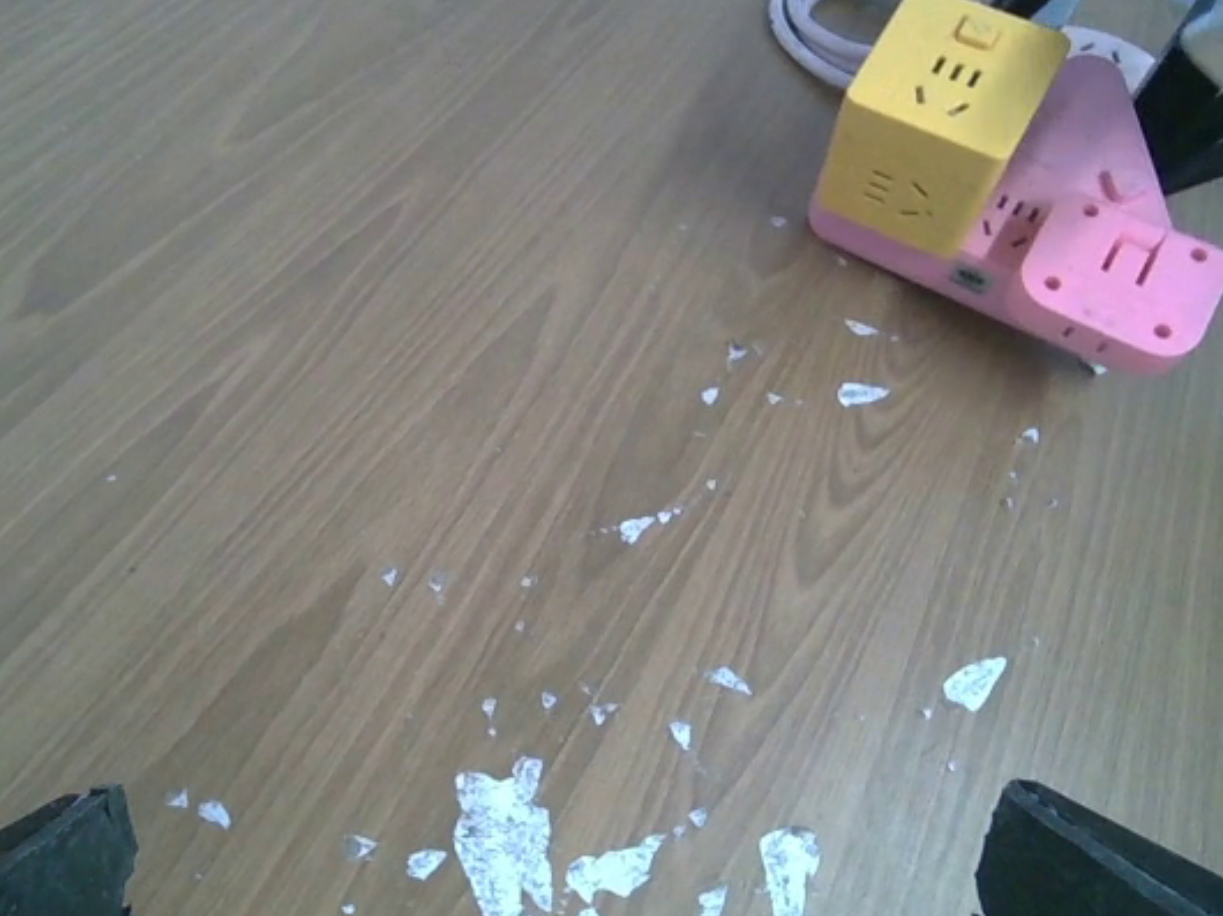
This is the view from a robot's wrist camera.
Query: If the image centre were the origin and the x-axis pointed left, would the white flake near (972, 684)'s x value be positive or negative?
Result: Negative.
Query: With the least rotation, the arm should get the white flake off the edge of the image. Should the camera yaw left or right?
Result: Left.
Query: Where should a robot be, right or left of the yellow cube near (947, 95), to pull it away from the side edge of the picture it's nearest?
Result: Left.
